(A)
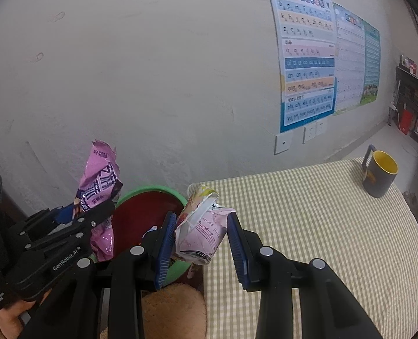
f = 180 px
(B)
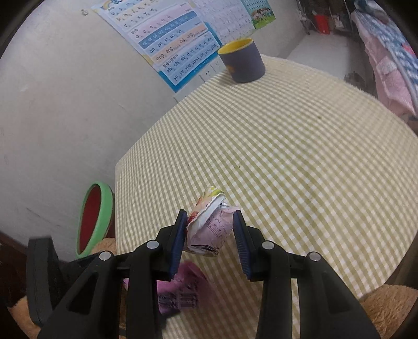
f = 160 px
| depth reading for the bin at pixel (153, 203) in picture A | 425 millimeters. |
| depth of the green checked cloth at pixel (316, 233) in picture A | 281 millimeters. |
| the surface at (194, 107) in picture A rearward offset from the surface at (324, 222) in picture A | 173 millimeters. |
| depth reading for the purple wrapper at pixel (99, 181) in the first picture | 167 millimeters. |
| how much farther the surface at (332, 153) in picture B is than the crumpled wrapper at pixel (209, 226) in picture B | 39 millimeters. |
